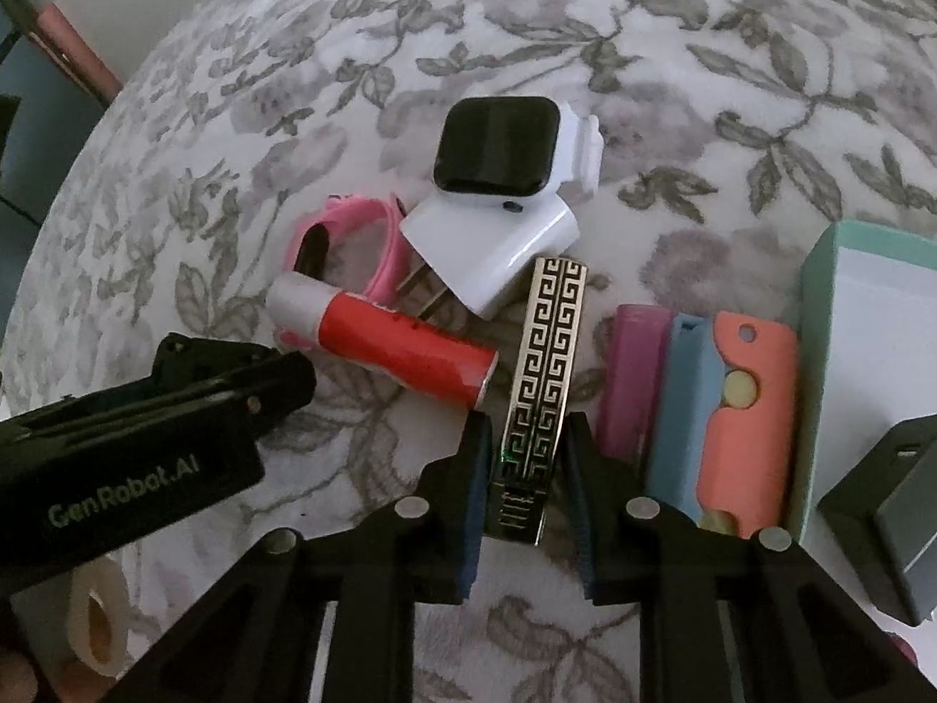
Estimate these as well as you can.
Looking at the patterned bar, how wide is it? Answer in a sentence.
The patterned bar measures 1.5 centimeters across.
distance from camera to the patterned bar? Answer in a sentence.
The distance between the lens and the patterned bar is 11.3 centimeters.
